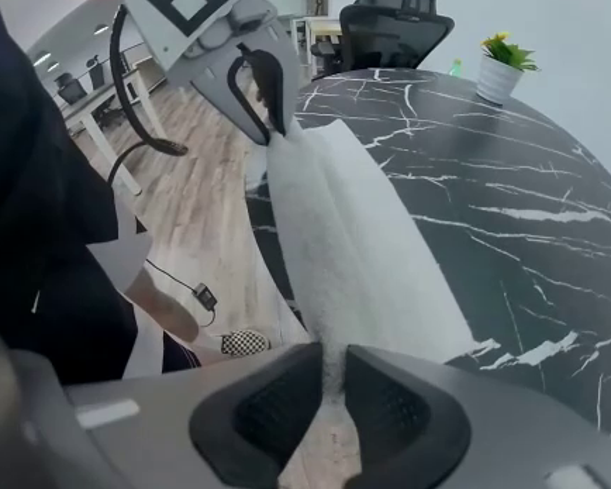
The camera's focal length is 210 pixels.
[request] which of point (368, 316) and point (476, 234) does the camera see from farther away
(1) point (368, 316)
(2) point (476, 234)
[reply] (2)
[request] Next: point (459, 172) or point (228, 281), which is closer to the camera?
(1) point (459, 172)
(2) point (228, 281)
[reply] (1)
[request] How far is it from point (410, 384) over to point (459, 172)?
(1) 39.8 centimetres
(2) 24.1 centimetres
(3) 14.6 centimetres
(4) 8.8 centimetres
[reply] (2)
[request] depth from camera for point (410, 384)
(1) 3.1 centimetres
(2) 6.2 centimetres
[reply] (2)
